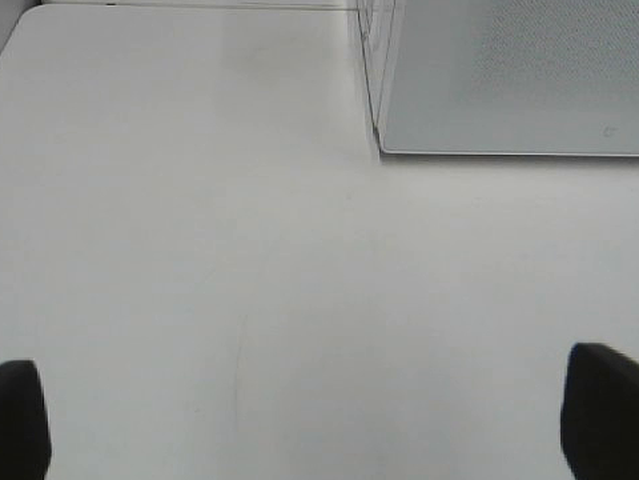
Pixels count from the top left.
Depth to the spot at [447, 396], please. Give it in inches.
15.5 inches
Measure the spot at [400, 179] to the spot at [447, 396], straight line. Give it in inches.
7.4 inches
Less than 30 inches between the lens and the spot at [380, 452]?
yes
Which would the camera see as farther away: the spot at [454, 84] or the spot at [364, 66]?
the spot at [364, 66]
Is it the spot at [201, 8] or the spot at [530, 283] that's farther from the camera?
the spot at [201, 8]
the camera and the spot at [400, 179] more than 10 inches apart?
yes
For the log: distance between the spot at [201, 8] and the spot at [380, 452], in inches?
19.6 inches
